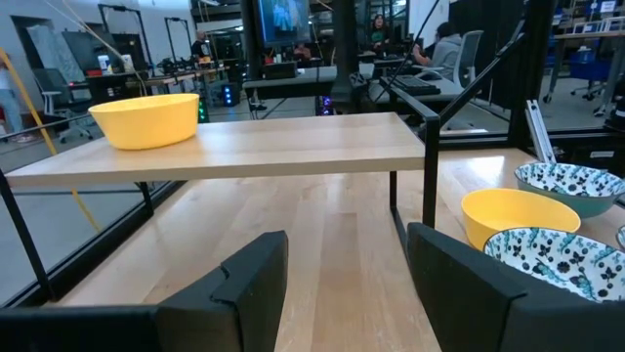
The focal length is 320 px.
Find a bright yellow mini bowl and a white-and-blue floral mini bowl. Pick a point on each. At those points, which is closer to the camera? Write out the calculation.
Bright yellow mini bowl: pixel (500, 209), depth ≈ 42.6 cm
White-and-blue floral mini bowl: pixel (576, 263), depth ≈ 30.3 cm
Comparison: 30.3 < 42.6
Answer: white-and-blue floral mini bowl
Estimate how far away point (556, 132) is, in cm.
76.4
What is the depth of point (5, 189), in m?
0.313
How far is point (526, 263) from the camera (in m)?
0.322
